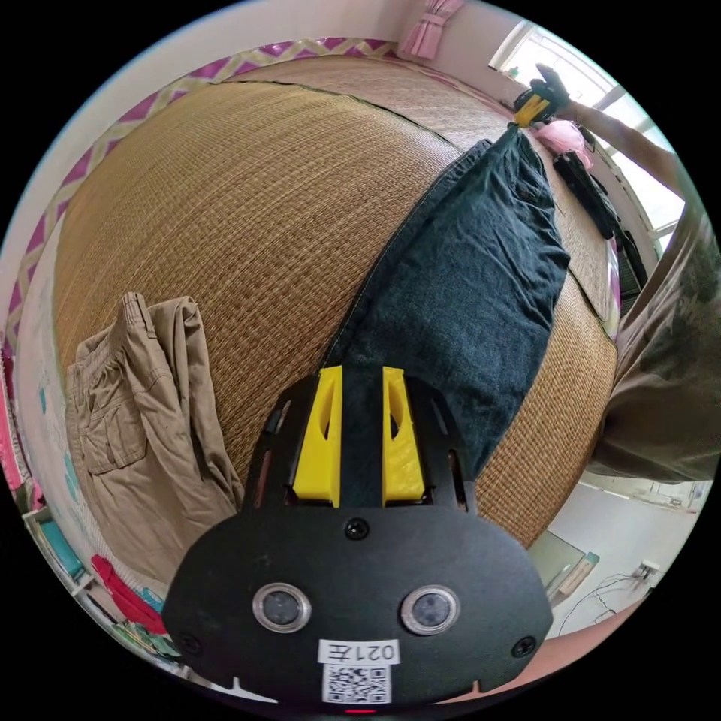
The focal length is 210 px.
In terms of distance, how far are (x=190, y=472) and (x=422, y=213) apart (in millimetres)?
509

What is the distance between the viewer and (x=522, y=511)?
323 mm

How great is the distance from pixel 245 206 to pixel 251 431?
0.368 metres

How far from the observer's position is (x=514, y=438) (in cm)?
32.2

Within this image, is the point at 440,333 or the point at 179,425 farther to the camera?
the point at 440,333

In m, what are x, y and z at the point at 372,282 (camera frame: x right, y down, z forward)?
(0.013, -0.119, 0.280)

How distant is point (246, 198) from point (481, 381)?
502mm

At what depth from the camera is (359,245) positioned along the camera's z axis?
11.58 inches

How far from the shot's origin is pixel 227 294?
0.262 metres

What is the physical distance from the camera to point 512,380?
0.987ft

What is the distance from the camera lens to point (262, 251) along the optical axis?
0.271 m

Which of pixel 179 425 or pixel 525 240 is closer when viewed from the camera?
pixel 179 425

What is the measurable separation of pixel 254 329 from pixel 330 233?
183 mm

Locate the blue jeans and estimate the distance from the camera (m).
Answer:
(465, 286), 0.302 m

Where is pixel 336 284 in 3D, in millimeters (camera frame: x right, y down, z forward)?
(-37, -119, 286)

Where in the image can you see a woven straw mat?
[248, 188]

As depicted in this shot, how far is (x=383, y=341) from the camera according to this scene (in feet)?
0.919

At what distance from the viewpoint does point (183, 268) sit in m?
0.249
